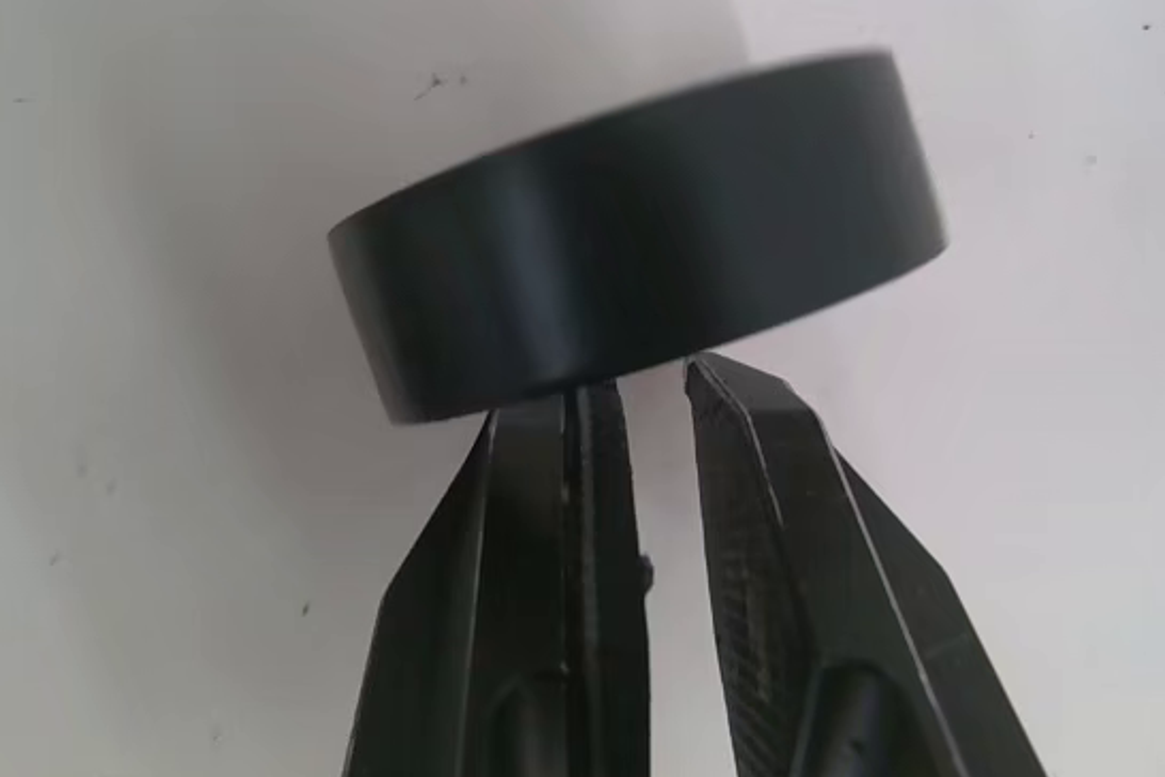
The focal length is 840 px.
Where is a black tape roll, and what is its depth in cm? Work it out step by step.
Position in the image: (449, 276)
Edges: (600, 118), (677, 358)
Size in pixels = √((677 − 600)² + (358 − 118)²) = 252 px
Physical size ≈ 2.1 cm
Depth = focal length × physical size / size in pixels = 840 × 2.1 / 252 = 7.0 cm
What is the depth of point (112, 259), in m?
0.10
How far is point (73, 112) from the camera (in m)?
0.10
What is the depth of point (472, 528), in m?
0.07
